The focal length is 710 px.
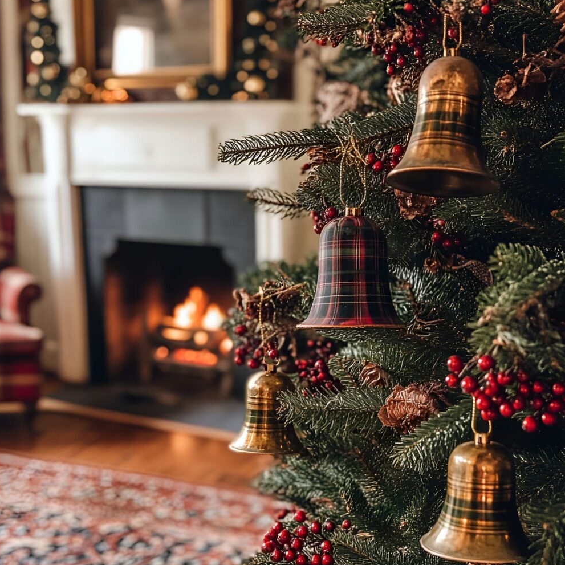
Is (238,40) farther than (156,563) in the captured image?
Yes

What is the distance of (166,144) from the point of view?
3.36 metres

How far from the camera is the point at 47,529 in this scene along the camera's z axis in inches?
89.1

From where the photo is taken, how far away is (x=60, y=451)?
2.98 meters

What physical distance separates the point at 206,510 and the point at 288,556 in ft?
5.15

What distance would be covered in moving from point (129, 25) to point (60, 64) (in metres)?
0.46

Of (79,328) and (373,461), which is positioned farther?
(79,328)

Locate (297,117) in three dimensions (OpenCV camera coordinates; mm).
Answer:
(65, -723, 3107)

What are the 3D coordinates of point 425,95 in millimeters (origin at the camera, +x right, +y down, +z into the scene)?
(144, -189, 714)

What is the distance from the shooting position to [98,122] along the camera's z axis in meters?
3.52

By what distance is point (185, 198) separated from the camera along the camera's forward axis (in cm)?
344

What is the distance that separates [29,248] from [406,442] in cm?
379

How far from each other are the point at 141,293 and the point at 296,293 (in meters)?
3.10

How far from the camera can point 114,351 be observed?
3917mm

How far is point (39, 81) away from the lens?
3712 mm

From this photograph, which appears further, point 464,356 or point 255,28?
point 255,28

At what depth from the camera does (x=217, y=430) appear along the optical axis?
3232 mm

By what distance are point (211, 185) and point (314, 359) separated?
7.48ft

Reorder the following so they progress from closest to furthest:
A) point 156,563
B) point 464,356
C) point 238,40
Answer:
point 464,356
point 156,563
point 238,40

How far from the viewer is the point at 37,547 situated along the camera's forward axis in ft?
7.03

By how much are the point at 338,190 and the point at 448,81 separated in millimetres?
211

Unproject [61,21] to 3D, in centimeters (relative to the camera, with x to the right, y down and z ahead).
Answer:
(-117, -138, 375)

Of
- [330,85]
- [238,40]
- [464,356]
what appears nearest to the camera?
[464,356]
